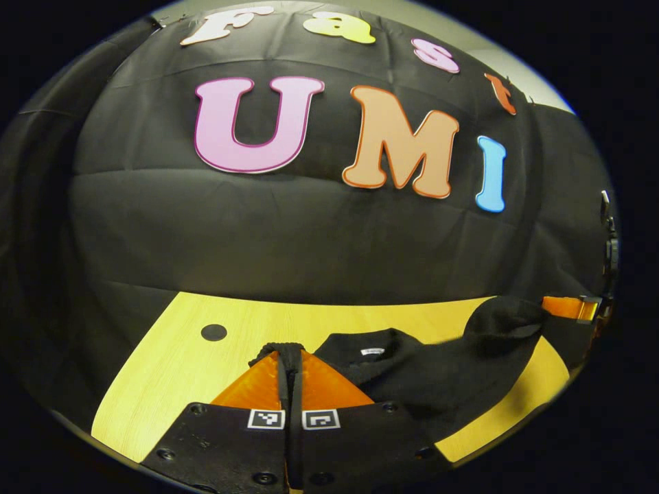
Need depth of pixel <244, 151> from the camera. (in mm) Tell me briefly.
404 millimeters from the camera.

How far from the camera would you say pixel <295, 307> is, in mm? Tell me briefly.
It's roughly 491 millimeters from the lens.

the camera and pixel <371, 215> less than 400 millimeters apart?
Nope.

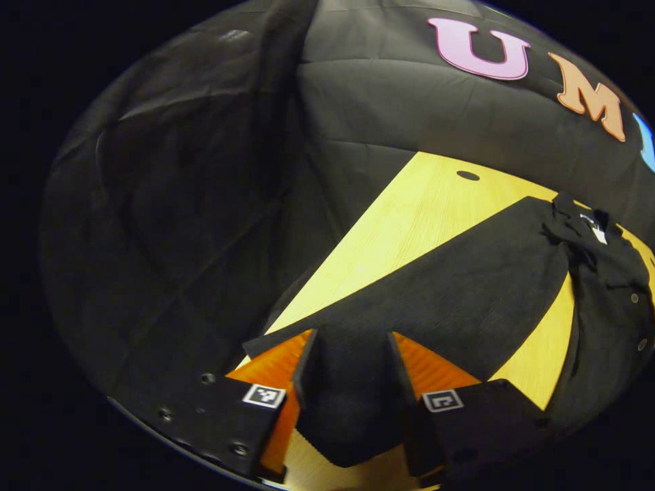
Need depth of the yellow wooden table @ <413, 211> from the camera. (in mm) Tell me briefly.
258 millimeters from the camera.

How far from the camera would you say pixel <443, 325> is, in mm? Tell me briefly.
It's roughly 133 millimeters from the lens.

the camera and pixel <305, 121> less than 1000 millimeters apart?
Yep.

